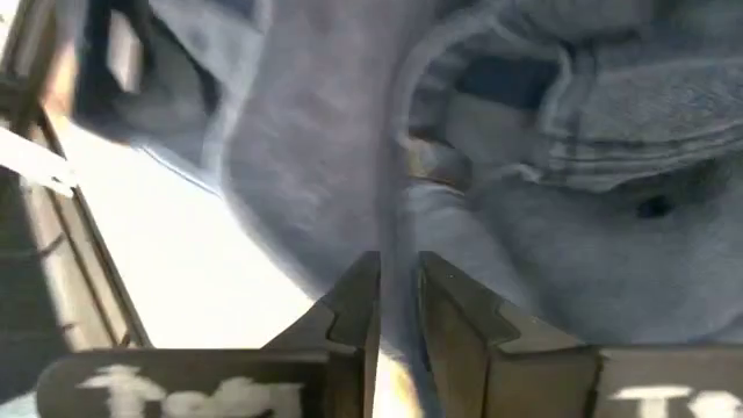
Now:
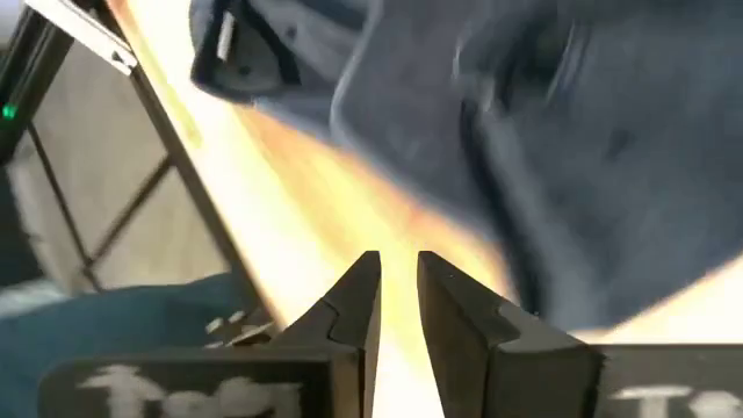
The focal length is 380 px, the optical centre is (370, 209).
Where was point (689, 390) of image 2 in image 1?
on the gripper
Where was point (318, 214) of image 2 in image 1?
hidden
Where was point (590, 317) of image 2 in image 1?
out of view
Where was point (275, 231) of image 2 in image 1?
hidden
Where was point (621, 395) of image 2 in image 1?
on the gripper
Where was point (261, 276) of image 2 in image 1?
out of view
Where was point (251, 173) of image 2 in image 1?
[196, 304]
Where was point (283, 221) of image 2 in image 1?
hidden
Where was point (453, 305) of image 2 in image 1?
on the gripper
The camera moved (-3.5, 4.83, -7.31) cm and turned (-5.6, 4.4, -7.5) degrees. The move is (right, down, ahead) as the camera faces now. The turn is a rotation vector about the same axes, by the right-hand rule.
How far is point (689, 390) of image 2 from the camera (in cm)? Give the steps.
Match in image 1: it moves with the camera, so can't triangulate
Depth ≈ 3.6 cm
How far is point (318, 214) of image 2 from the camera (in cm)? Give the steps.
Match in image 1: hidden, so can't triangulate
Depth ≈ 26.8 cm
